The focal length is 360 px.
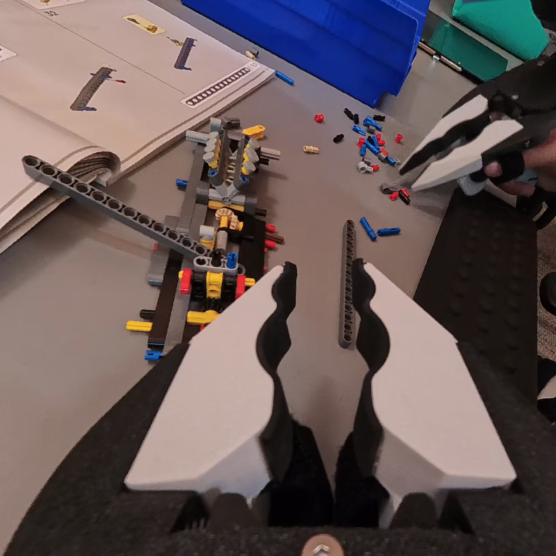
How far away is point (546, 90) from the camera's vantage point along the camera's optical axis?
11.50 inches

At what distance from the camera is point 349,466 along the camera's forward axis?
0.169 meters

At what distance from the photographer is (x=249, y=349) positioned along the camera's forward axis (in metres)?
0.093

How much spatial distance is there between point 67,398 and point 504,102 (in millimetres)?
400

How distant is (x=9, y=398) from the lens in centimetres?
16.5

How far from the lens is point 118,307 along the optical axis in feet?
0.670

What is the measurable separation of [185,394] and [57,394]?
11.8 cm

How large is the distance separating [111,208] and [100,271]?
0.116 feet

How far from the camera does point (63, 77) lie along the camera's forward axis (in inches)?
12.37

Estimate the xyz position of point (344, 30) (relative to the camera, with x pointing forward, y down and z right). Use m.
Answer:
(0.426, -0.276, 0.081)

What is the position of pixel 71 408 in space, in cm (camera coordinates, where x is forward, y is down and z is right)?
(16.7, 5.9, -8.8)

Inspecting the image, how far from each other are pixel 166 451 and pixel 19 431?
124mm

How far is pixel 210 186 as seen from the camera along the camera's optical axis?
0.262 m

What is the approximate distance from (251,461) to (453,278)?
0.248m

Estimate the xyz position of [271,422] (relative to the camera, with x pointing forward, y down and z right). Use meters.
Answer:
(0.072, 0.030, -0.001)

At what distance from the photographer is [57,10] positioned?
14.85 inches

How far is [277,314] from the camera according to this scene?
0.106m
